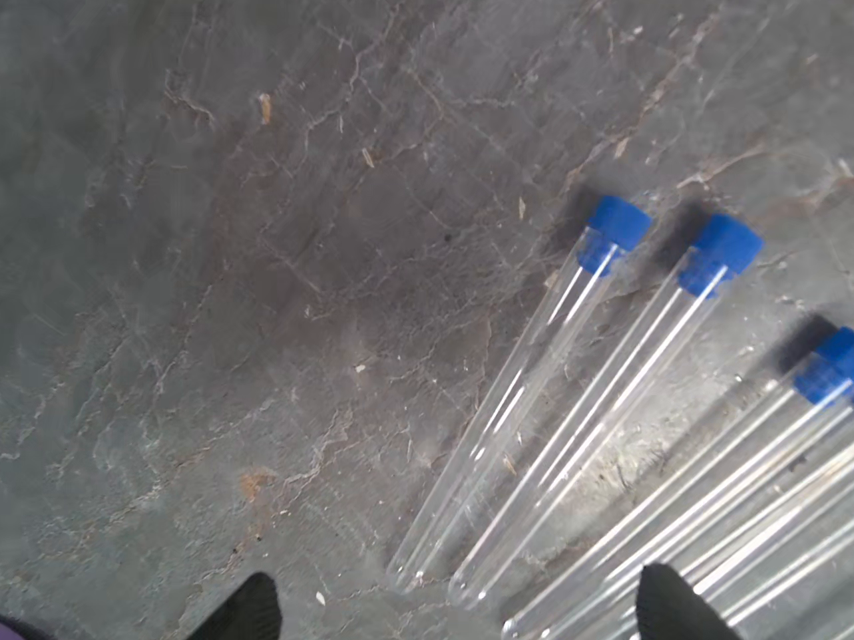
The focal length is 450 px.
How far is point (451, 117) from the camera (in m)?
0.141
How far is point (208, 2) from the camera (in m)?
0.147
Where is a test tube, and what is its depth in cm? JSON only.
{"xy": [618, 225], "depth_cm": 13.2}
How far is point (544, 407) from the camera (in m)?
0.159
